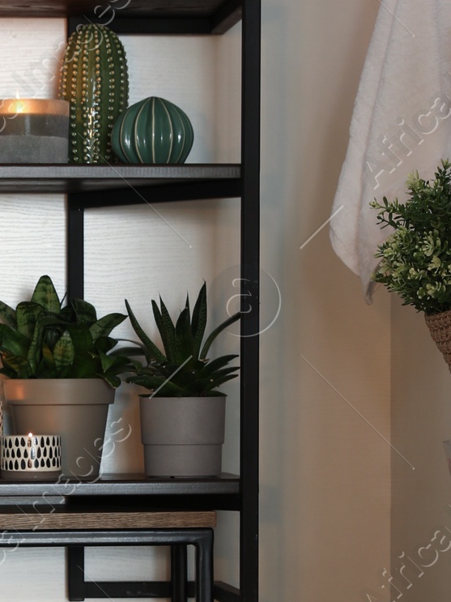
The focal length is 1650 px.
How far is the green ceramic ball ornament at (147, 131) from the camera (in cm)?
223.2
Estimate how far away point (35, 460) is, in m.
2.225
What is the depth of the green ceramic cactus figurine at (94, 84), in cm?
226.6
